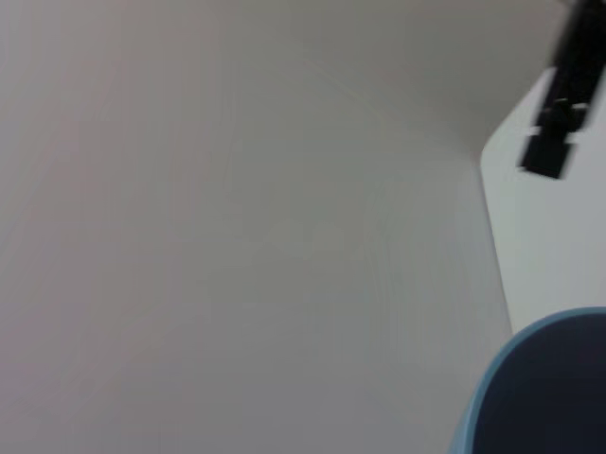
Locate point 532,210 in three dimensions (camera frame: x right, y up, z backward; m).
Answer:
(0.235, 0.019, -0.580)

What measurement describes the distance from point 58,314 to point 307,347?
0.187 m

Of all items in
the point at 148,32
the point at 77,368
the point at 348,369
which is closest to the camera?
the point at 77,368

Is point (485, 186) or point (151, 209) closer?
point (151, 209)

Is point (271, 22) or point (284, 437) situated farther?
point (271, 22)

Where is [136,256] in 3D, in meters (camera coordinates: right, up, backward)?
(-0.125, -0.021, -0.454)

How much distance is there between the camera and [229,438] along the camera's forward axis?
0.397 metres

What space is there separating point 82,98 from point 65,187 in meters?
0.105

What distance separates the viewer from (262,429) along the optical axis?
409 millimetres

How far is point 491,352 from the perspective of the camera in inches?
21.05

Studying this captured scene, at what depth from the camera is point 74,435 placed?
0.362 metres

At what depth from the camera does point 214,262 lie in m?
0.478

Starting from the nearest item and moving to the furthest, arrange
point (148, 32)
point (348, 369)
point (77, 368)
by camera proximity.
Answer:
1. point (77, 368)
2. point (348, 369)
3. point (148, 32)

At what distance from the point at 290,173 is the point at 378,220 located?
102 millimetres

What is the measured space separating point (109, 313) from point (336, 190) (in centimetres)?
26.6

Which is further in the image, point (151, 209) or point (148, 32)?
point (148, 32)

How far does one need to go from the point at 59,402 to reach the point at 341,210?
312 mm

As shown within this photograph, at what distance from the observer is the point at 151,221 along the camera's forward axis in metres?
0.478

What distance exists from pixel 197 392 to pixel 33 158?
231 mm

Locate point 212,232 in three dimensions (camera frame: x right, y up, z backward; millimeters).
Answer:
(-72, -2, -496)

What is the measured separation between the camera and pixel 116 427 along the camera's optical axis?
1.227ft

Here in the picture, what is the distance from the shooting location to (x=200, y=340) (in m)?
0.431

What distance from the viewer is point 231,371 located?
42.7 cm
